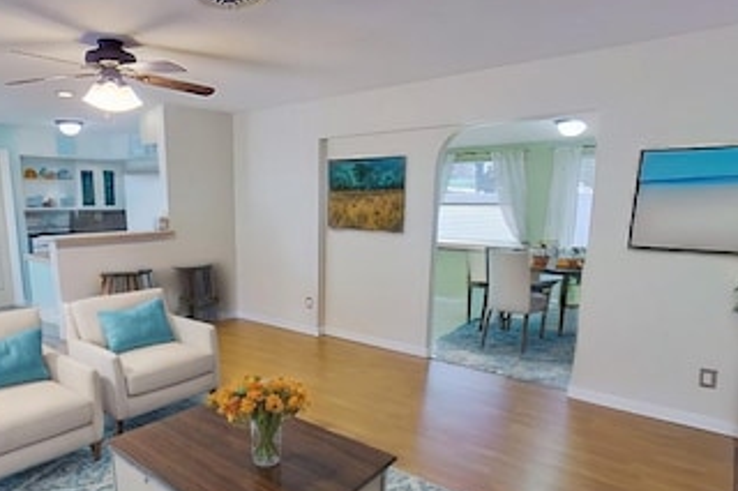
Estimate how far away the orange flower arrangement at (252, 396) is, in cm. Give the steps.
Endpoints: (208, 403), (308, 393)
Actual span ≈ 37.6 cm
Apparent span = √((308 − 208)² + (403 − 393)²) = 100 px
Focal length ≈ 510 px
Distance = focal length × actual span ÷ apparent span = 510 × 37.6 ÷ 100 = 191.8 cm
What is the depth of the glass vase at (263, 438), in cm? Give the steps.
Endpoints: (266, 414), (264, 468)
Actual span ≈ 20.6 cm
Apparent span = √((266 − 264)² + (468 − 414)²) = 54 px
Distance = focal length × actual span ÷ apparent span = 510 × 20.6 ÷ 54 = 194.6 cm
